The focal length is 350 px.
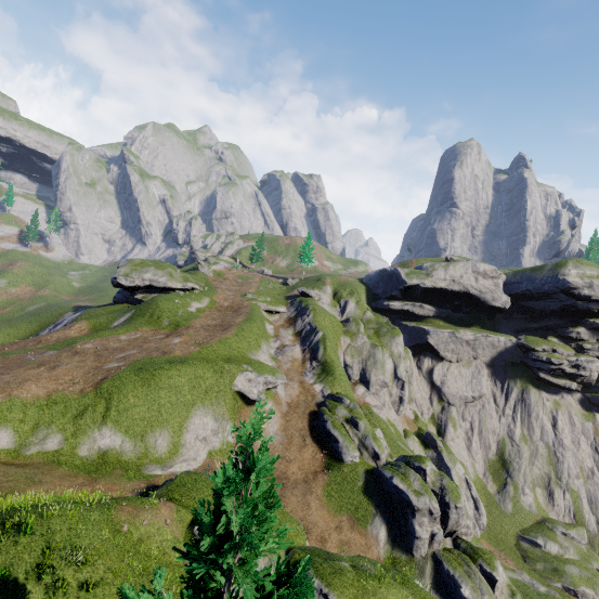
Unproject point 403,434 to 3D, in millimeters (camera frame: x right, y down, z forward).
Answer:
(14927, 19293, 49600)

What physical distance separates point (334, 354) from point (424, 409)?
918 inches

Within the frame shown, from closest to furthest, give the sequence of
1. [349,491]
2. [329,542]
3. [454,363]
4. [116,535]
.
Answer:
[116,535] → [329,542] → [349,491] → [454,363]

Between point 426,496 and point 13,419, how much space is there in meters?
31.6

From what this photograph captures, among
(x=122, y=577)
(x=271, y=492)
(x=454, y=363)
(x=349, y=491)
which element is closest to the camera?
(x=271, y=492)

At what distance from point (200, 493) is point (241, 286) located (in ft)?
151

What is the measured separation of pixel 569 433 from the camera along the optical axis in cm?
5631

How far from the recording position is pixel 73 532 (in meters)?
16.5

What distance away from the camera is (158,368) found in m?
32.2

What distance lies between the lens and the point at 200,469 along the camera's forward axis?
28.9 metres

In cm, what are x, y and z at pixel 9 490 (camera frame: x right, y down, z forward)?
(-1729, 1137, 2187)

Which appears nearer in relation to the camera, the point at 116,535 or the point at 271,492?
the point at 271,492

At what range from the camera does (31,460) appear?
2500 cm

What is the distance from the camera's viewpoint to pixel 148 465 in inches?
1086

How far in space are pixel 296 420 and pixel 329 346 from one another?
41.4 ft

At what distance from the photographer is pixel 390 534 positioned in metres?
27.9

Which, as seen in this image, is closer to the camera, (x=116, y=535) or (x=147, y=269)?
(x=116, y=535)

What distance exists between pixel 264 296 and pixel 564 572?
54.2 meters

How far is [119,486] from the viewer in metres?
24.7

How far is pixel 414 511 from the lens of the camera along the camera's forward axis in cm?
2719

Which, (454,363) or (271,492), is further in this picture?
(454,363)

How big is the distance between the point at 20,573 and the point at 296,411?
2559 centimetres

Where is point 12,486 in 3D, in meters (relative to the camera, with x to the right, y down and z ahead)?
(-17.35, 11.34, 22.19)
